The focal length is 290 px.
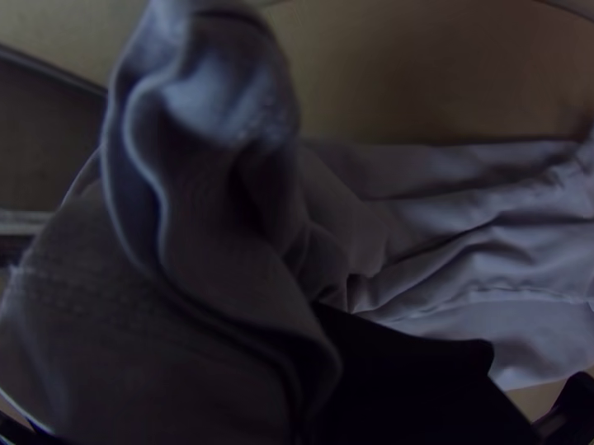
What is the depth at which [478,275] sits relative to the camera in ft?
0.52

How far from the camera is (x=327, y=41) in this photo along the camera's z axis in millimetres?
232

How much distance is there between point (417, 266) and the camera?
0.542 feet

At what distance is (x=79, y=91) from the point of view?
0.999ft

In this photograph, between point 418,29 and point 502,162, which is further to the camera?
point 418,29

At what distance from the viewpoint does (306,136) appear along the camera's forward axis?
23.2 centimetres

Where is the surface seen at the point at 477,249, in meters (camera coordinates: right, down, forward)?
(0.118, 0.017, 0.158)

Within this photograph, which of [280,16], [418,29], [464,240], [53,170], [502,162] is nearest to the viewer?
[464,240]

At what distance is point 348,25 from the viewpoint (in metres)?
0.23

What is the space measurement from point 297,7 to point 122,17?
19.6 centimetres

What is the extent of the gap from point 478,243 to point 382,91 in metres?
0.14

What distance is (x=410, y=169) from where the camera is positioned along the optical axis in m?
0.18

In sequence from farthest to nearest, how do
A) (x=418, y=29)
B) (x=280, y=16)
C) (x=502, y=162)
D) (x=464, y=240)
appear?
(x=280, y=16) → (x=418, y=29) → (x=502, y=162) → (x=464, y=240)

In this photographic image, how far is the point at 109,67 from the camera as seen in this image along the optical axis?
289mm

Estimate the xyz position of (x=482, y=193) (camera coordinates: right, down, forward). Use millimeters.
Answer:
(131, -21, 170)

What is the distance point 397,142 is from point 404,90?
0.05 m

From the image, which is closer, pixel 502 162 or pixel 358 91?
pixel 502 162

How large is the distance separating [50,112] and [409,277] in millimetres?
487

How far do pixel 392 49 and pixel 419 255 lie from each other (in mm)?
183

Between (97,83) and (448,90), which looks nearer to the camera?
(448,90)

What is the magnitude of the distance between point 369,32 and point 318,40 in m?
0.05

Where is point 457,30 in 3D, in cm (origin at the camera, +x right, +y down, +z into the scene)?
(15.9, -18.4, 19.5)

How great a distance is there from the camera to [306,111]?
0.23 m
